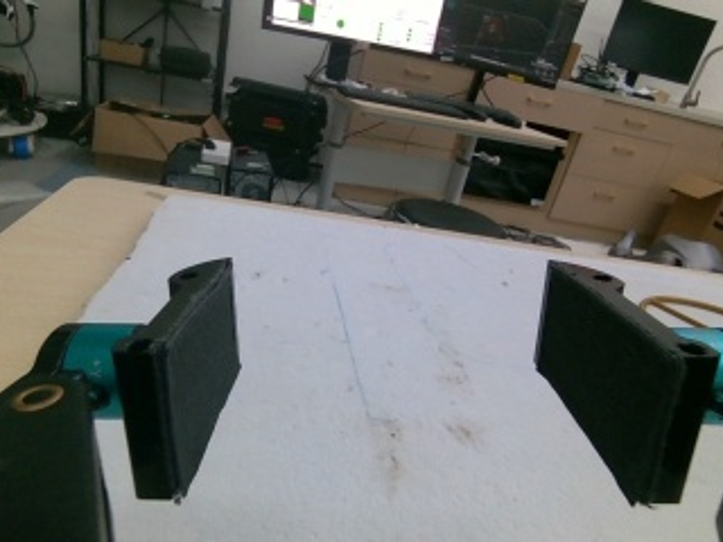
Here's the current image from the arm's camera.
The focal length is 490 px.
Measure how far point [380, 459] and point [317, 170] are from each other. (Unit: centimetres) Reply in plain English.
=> The distance separating point [380, 459] and point [317, 170] is roughly 263.7 cm.
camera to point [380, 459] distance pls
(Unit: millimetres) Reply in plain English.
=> From the viewpoint of this photo, point [380, 459] is 212 mm away.
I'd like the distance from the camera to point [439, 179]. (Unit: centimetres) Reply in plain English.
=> The distance from the camera to point [439, 179] is 265.0 cm.
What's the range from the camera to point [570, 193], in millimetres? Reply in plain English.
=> The camera is separated from point [570, 193] by 3012 mm.
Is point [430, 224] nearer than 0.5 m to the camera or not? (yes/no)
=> no
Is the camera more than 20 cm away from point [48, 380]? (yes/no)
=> no
